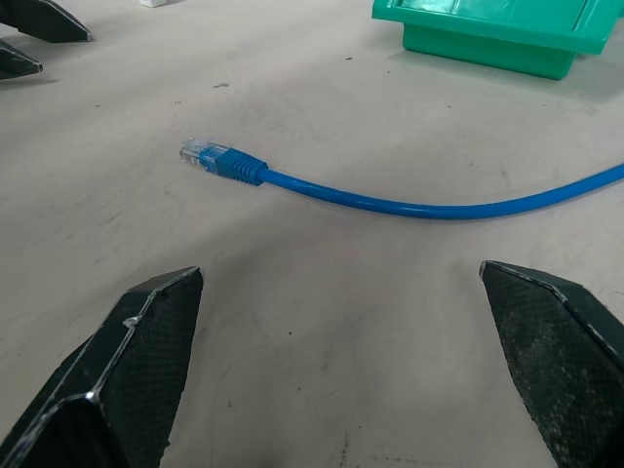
In this image, the depth of the spot at (x=74, y=52) is roughly 25.9 cm.
The spot at (x=70, y=292) lies at roughly 11.7 cm from the camera.
As for the spot at (x=552, y=350) and the spot at (x=420, y=143), the farther away is the spot at (x=420, y=143).
Judging by eye, the spot at (x=540, y=372) is 7.5 cm from the camera.
The distance between the lens and the spot at (x=185, y=406) is 9.2 cm.
The camera is separated from the spot at (x=33, y=63) by 22.5 cm.
